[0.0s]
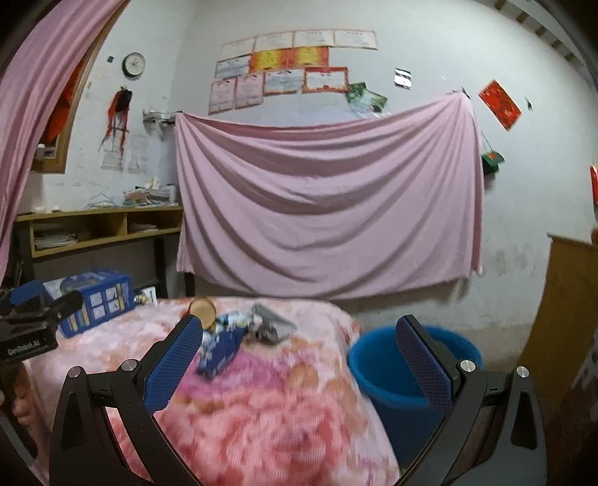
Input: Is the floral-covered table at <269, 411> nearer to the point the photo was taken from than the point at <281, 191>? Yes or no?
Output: Yes
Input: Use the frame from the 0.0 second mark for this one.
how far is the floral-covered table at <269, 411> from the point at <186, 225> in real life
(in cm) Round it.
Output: 128
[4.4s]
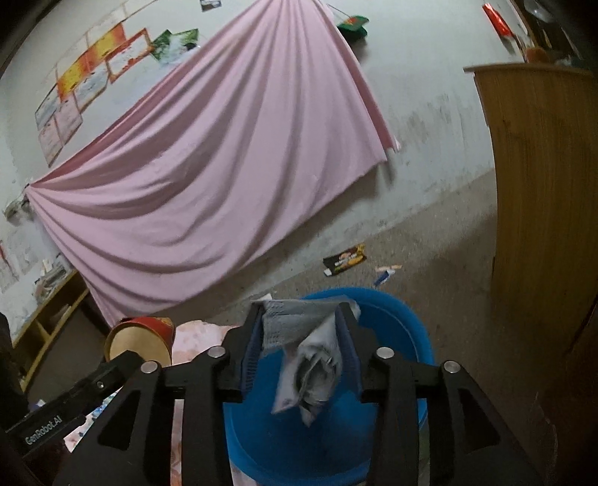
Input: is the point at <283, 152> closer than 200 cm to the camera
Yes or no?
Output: Yes
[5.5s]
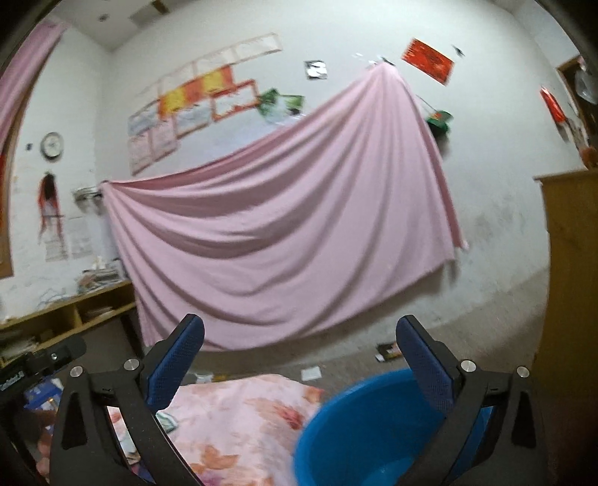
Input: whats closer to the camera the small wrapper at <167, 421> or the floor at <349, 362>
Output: small wrapper
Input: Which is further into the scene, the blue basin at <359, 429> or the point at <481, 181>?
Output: point at <481, 181>
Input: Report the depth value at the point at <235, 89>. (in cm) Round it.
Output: 103
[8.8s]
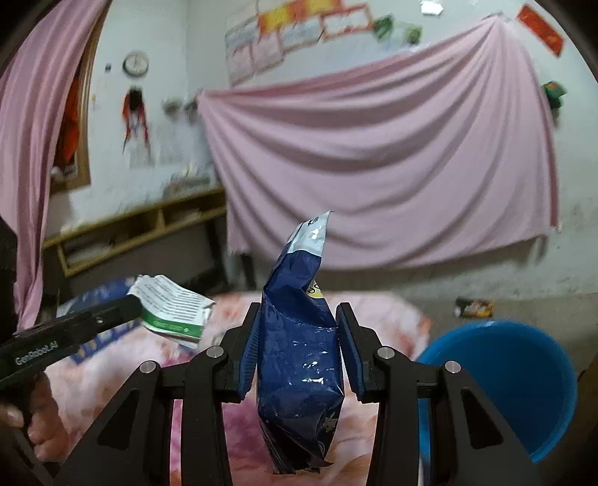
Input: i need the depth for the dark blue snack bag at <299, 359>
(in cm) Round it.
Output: 9
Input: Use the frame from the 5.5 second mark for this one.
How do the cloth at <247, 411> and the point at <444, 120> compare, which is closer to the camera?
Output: cloth at <247, 411>
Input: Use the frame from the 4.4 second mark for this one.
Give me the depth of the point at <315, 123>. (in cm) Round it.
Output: 85
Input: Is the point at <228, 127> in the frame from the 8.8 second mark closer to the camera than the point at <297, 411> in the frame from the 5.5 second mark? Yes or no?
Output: No
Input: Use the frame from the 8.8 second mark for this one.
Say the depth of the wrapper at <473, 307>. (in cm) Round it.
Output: 85
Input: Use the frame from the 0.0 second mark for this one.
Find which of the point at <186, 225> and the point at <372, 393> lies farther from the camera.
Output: point at <186, 225>
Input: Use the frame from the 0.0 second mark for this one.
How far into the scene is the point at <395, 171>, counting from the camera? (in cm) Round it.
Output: 107
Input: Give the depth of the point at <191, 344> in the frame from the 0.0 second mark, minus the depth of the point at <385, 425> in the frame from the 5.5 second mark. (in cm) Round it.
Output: -20
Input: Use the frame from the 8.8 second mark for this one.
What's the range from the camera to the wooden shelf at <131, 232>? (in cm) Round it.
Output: 93
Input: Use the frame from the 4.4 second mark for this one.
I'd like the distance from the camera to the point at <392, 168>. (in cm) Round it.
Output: 105
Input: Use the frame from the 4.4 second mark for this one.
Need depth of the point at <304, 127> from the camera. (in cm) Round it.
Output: 85
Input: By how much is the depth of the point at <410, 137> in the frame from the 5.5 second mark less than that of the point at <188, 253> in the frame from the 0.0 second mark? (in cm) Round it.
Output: 38
